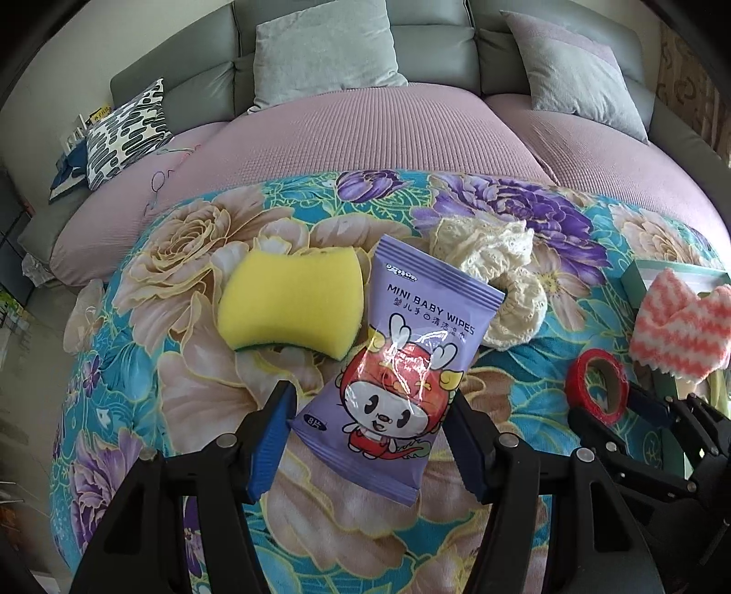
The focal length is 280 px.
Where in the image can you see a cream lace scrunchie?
(502, 273)

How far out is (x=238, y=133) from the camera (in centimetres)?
46.4

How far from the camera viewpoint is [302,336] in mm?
167

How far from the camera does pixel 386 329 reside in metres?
0.100

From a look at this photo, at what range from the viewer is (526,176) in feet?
1.022

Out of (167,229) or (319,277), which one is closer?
(319,277)

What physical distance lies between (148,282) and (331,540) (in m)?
0.303

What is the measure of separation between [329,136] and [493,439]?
0.440 metres

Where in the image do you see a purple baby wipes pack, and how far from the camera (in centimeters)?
(411,357), 9.8 centimeters

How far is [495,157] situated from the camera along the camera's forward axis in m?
0.319

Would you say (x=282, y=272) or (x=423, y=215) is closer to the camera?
(x=282, y=272)

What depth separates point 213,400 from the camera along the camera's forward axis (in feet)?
0.575

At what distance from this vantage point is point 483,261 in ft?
0.551

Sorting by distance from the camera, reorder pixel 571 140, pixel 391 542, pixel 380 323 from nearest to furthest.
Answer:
pixel 380 323 < pixel 391 542 < pixel 571 140

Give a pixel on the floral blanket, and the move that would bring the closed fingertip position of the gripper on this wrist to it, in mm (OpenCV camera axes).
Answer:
[205,389], offset (-117, 20, 49)

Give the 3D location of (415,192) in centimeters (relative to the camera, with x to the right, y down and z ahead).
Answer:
(5.2, -12.4, 26.3)

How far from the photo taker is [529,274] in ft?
0.580

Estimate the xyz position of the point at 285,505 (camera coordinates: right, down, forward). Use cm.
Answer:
(-4.8, 11.8, 13.9)

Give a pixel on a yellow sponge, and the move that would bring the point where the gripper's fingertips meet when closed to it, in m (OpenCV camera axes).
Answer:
(292, 301), offset (-0.045, -0.043, 0.043)

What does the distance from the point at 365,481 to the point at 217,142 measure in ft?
2.147

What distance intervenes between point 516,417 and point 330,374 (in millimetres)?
123
